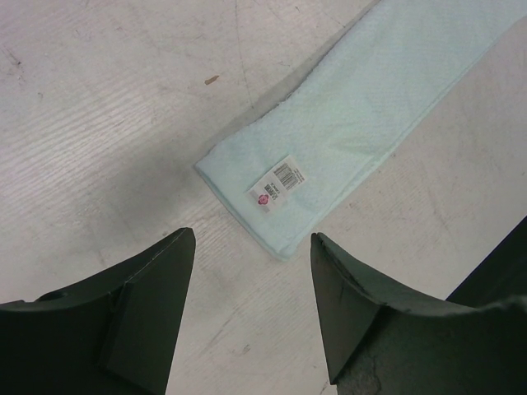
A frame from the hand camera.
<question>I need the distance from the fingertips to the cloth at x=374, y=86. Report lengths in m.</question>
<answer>0.227 m</answer>
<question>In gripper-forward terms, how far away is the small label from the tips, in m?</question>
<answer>0.101 m</answer>
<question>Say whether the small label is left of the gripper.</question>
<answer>no</answer>
